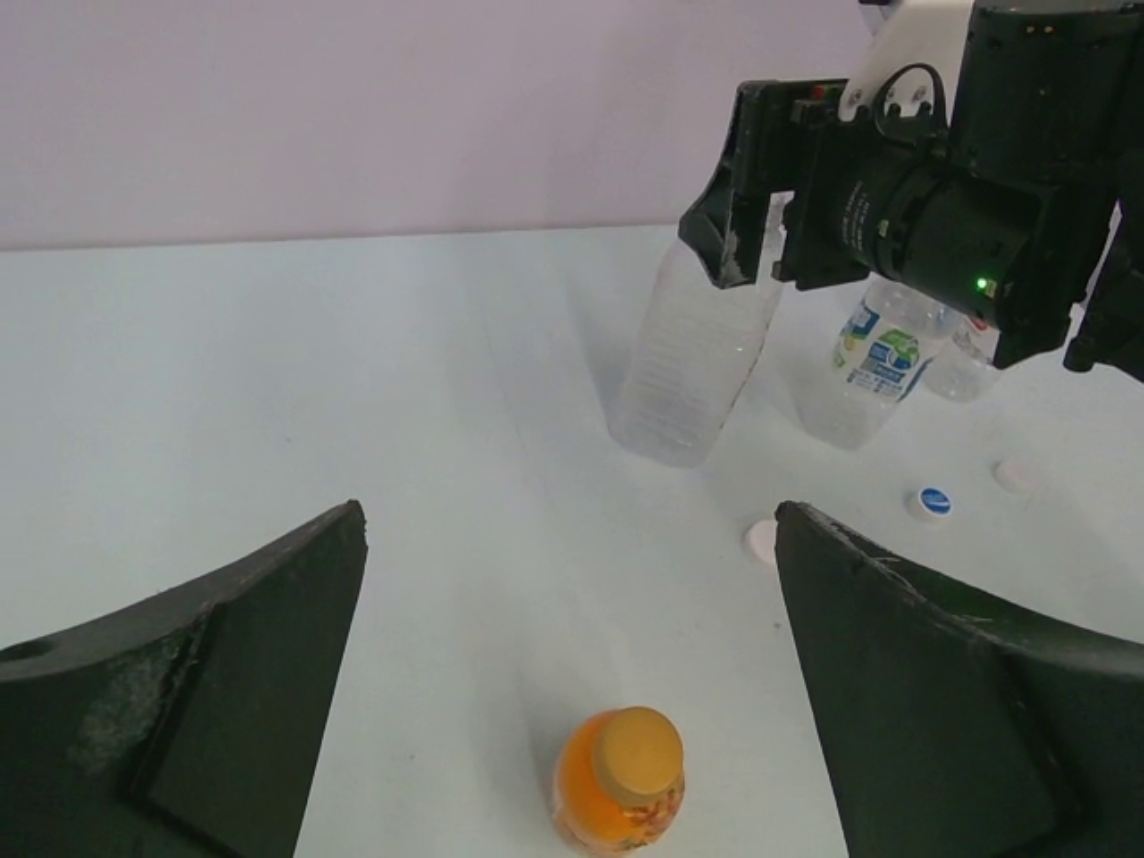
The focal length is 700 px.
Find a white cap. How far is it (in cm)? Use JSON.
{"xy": [926, 504], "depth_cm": 55.7}
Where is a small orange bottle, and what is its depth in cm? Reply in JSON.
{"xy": [617, 790], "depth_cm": 31.0}
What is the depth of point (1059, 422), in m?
0.657
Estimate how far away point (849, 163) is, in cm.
33.0
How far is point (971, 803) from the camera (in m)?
0.076
